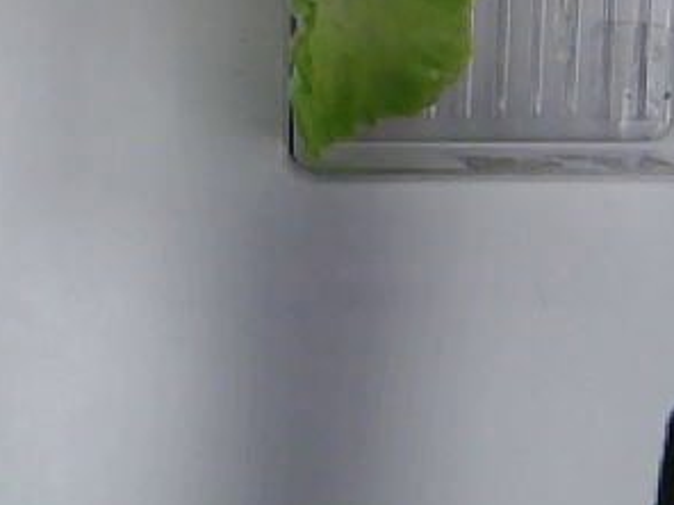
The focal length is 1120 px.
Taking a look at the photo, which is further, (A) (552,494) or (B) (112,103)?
(A) (552,494)

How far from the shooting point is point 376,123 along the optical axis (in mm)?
342

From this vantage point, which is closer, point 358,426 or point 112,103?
point 112,103

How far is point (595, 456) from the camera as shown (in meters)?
0.371

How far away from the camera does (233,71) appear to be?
13.15 inches

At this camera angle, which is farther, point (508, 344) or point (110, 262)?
point (508, 344)

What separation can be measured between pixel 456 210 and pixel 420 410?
6.4 cm

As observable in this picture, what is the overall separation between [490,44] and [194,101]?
92 millimetres

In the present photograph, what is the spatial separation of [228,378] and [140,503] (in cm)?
4.7

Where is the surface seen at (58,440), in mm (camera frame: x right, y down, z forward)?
(-85, 57, 341)

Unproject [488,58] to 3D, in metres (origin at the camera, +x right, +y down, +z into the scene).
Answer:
(0.046, -0.060, 0.346)

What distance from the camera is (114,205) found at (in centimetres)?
33.4

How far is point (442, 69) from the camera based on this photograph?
34.0 centimetres

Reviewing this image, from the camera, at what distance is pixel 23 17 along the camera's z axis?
321 millimetres

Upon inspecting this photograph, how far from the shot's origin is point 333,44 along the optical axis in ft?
1.071

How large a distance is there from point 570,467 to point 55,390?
0.537ft

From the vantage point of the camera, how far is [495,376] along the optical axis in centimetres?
36.1

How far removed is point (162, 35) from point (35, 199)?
0.062 metres

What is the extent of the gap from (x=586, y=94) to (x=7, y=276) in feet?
0.608

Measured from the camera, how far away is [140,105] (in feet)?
1.085

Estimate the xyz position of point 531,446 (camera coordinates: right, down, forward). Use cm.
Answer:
(6.1, 6.1, 36.7)
